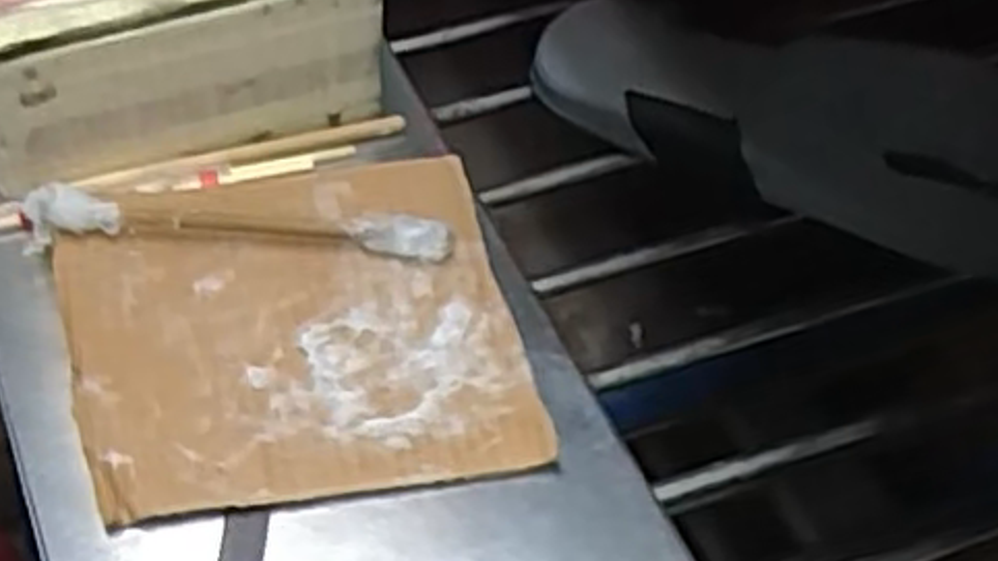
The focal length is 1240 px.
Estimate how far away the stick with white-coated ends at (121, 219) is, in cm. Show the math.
Edge pixels: (23, 214), (453, 235)
Real size ≈ 19.2 cm
Apparent size = sqrt((453 - 23)^2 + (235 - 214)^2) = 431 px
Depth = focal length * real size / apparent size = 1240 * 19.2 / 431 = 55.2 cm
